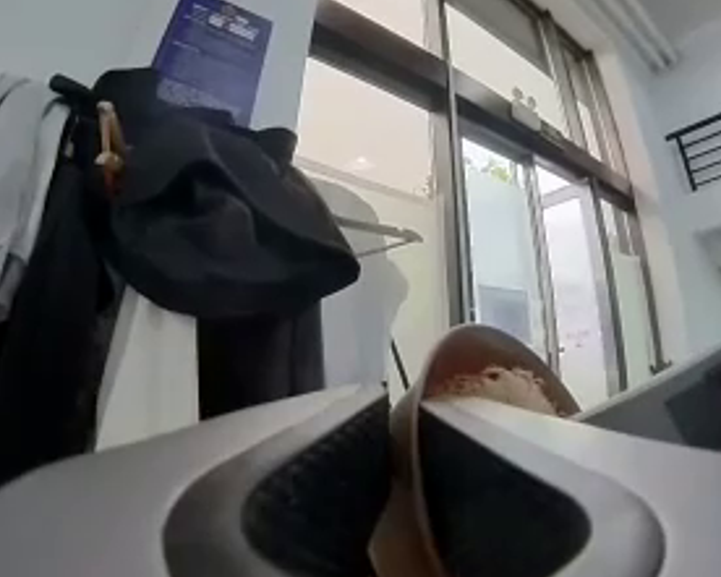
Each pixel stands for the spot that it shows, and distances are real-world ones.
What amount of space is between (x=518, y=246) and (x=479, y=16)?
6.571ft

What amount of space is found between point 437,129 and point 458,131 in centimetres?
12.8

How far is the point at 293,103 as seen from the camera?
1.090 m

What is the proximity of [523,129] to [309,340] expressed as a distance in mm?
2399

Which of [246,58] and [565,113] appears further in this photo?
[565,113]

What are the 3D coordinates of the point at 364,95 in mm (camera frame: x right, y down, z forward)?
(9, -968, 1812)

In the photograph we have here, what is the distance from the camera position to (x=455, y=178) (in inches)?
75.31

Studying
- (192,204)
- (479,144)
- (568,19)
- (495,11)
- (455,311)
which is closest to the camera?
(192,204)

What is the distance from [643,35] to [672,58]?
74.4 cm

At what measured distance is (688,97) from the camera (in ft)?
12.564

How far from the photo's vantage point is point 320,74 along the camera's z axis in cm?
167.8

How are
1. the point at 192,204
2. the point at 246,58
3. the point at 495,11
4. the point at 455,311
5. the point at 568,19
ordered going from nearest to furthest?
the point at 192,204 → the point at 246,58 → the point at 455,311 → the point at 495,11 → the point at 568,19

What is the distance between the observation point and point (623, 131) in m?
3.574

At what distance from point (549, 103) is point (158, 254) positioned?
355.9cm

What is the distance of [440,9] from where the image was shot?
7.041ft

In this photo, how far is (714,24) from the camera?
3.398m

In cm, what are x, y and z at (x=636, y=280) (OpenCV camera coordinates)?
(260.8, 3.0, 327.6)

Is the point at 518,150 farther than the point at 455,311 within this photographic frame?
Yes

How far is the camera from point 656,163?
3.511 meters

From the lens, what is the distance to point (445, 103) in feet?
6.545

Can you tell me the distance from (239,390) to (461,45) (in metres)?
2.670

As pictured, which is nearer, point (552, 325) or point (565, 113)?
point (552, 325)

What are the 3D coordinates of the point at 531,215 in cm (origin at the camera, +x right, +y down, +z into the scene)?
(112.2, -45.1, 239.7)
